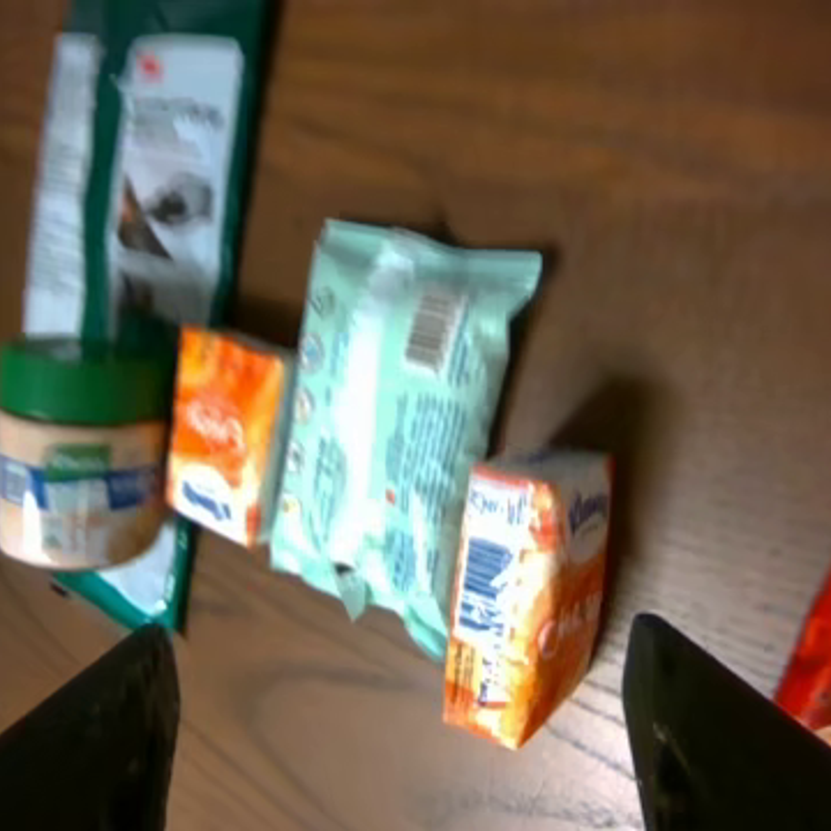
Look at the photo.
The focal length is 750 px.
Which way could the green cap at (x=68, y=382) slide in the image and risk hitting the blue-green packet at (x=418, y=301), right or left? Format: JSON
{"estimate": "right"}
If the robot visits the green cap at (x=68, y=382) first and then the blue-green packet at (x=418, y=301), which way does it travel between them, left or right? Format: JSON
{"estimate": "right"}
